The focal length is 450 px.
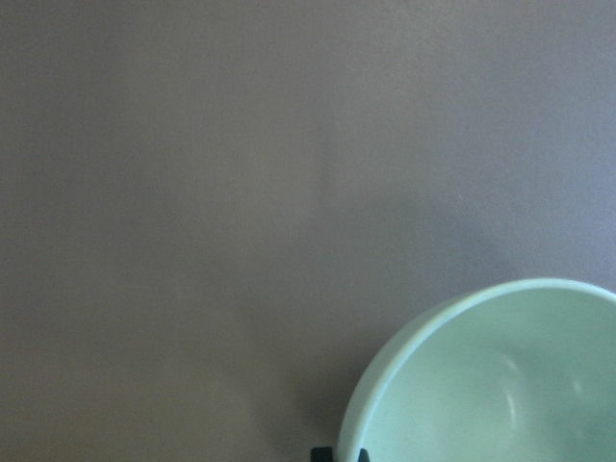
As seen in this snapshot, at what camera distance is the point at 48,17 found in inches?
7.24

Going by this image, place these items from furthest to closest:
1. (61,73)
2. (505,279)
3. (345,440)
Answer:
(505,279), (61,73), (345,440)

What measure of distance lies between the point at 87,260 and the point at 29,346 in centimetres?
4.1

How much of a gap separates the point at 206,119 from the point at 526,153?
15.2cm

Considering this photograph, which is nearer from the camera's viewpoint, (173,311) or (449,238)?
(173,311)

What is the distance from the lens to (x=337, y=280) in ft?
0.66

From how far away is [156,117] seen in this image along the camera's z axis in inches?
7.47

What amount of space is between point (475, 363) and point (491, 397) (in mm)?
18

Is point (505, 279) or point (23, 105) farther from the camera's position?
point (505, 279)

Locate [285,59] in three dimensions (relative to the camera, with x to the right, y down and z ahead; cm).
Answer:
(-1.0, -7.8, 20.0)

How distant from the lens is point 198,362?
0.19 metres

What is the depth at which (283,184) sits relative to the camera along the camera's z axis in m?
0.20

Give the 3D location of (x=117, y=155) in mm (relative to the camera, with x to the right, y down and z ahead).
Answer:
(-79, -33, 187)

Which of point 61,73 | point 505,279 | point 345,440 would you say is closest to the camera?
point 345,440

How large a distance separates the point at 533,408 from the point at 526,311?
0.155 ft

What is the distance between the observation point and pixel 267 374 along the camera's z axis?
0.19m

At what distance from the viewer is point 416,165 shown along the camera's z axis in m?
0.21

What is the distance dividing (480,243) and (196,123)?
14.1 cm

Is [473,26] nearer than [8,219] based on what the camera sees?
No

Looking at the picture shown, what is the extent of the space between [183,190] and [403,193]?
0.323ft

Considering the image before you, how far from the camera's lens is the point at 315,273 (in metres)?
0.20

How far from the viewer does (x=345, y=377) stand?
0.20 metres

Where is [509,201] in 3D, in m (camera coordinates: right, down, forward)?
(0.097, -0.015, 0.215)
